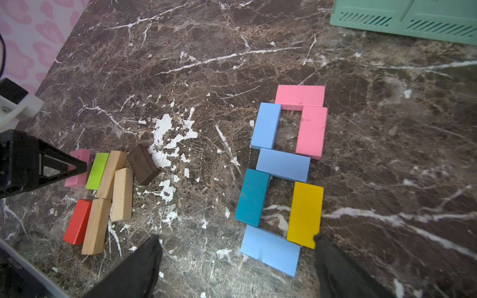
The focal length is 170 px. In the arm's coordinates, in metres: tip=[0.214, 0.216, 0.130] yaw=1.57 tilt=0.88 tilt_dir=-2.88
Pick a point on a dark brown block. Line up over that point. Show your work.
Dark brown block: pixel (142, 165)
Going straight down, the gripper lands at: (264, 232)
Offset right in the picture ~ -0.186 m
Offset up in the picture ~ 0.085 m
Picture right, in the arm's axes = (cos(yaw), sin(yaw)) = (cos(1.57), sin(1.57)) = (0.001, 1.000)
Picture up, in the arm's axes = (-sin(yaw), cos(yaw)) = (-1.000, 0.001)
Move = offset right * picture right + offset up * picture up = -0.186 * (0.001, 1.000) + 0.085 * (-1.000, 0.001) = (-0.085, -0.186) m
Target = tip + move = (0.214, 0.216) + (-0.085, -0.186) = (0.129, 0.030) m
Length of the move = sqrt((-0.085)**2 + (-0.186)**2) = 0.205 m
Lined up to begin with (within 0.02 m)? 0.205 >= 0.02, so no
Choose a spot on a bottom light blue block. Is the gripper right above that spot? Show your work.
Bottom light blue block: pixel (270, 254)
Going straight down, the gripper lands at: (264, 232)
Offset right in the picture ~ 0.005 m
Offset up in the picture ~ -0.020 m
Picture right, in the arm's axes = (cos(yaw), sin(yaw)) = (cos(1.57), sin(1.57)) = (0.001, 1.000)
Picture up, in the arm's axes = (-sin(yaw), cos(yaw)) = (-1.000, 0.001)
Move = offset right * picture right + offset up * picture up = 0.005 * (0.001, 1.000) + (-0.020) * (-1.000, 0.001) = (0.020, 0.005) m
Target = tip + move = (0.214, 0.216) + (0.020, 0.005) = (0.234, 0.221) m
Length of the move = sqrt(0.020**2 + 0.005**2) = 0.021 m
Lined up (within 0.02 m)? 0.021 >= 0.02, so no
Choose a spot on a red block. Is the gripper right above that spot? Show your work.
Red block: pixel (78, 221)
Going straight down, the gripper lands at: (264, 232)
Offset right in the picture ~ -0.300 m
Offset up in the picture ~ 0.007 m
Picture right, in the arm's axes = (cos(yaw), sin(yaw)) = (cos(1.57), sin(1.57)) = (0.001, 1.000)
Picture up, in the arm's axes = (-sin(yaw), cos(yaw)) = (-1.000, 0.001)
Move = offset right * picture right + offset up * picture up = -0.300 * (0.001, 1.000) + 0.007 * (-1.000, 0.001) = (-0.007, -0.300) m
Target = tip + move = (0.214, 0.216) + (-0.007, -0.300) = (0.207, -0.084) m
Length of the move = sqrt((-0.007)**2 + (-0.300)**2) = 0.300 m
Lined up (within 0.02 m)? 0.300 >= 0.02, so no
